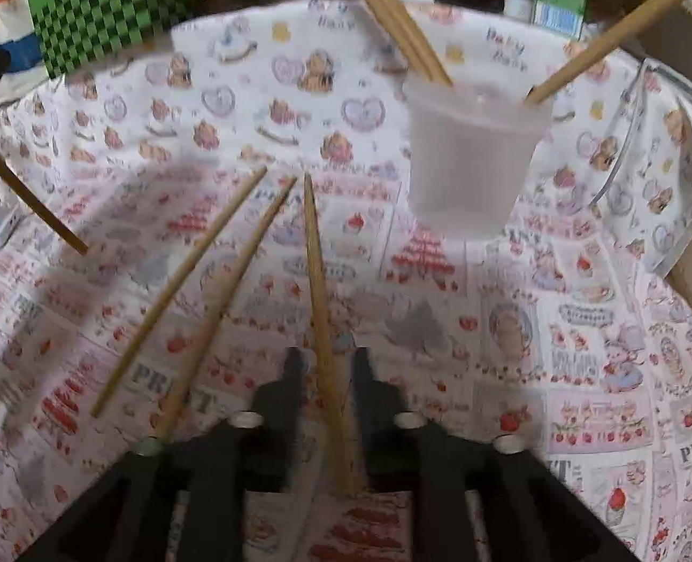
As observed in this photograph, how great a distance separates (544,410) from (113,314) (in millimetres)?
258

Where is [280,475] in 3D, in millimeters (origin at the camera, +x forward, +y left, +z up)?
(60, 13, -41)

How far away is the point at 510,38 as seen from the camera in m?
0.17

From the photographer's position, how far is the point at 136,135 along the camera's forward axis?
0.28 m

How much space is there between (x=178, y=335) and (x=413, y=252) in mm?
153

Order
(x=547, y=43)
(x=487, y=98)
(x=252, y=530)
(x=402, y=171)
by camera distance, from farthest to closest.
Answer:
(x=402, y=171) > (x=547, y=43) > (x=487, y=98) > (x=252, y=530)

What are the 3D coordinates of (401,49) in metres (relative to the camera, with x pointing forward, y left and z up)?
(0.152, -0.034, 0.132)

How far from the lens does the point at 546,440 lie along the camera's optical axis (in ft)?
0.41

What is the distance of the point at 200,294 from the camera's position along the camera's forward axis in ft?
0.61

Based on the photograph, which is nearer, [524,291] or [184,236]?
[524,291]

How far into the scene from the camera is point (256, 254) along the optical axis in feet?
0.69

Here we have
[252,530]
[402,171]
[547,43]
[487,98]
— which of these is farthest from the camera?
[402,171]

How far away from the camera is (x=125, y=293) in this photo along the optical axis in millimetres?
186

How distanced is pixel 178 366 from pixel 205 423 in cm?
3.7

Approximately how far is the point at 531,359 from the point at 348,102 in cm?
23.0

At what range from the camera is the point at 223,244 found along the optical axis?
0.709 ft

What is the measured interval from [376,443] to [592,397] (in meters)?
0.15

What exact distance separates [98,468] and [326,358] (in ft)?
0.45

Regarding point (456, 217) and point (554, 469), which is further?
point (456, 217)

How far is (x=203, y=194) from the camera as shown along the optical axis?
0.856ft

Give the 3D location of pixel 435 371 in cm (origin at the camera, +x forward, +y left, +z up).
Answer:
(15.4, -4.4, -4.5)

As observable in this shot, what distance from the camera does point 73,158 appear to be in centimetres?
30.7

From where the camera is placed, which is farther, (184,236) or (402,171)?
(402,171)
